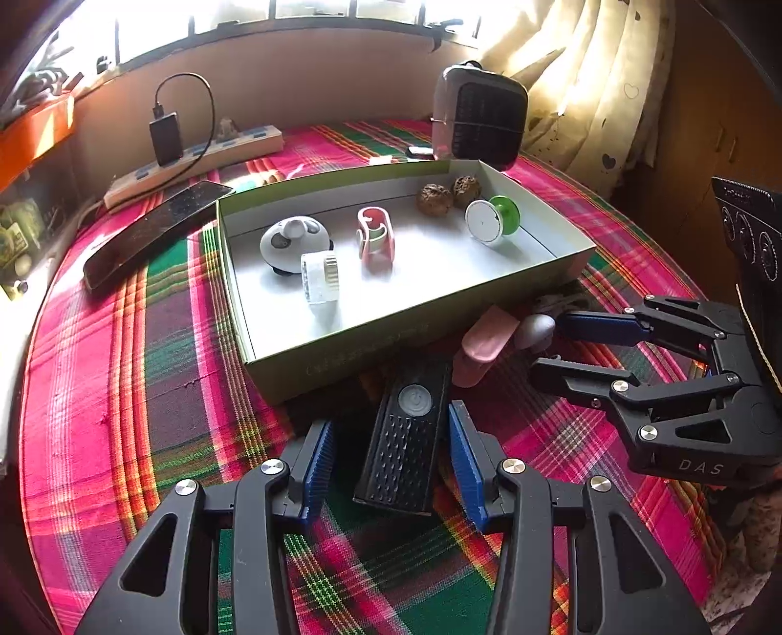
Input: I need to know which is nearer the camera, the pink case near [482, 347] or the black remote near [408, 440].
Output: The black remote
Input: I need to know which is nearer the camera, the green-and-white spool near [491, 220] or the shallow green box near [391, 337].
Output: The shallow green box
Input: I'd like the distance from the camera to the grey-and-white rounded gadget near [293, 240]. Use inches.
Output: 7 in
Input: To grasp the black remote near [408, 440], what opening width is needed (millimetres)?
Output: 26 mm
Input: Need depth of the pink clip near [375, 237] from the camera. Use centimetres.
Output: 19 cm
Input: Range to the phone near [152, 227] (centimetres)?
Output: 19 cm
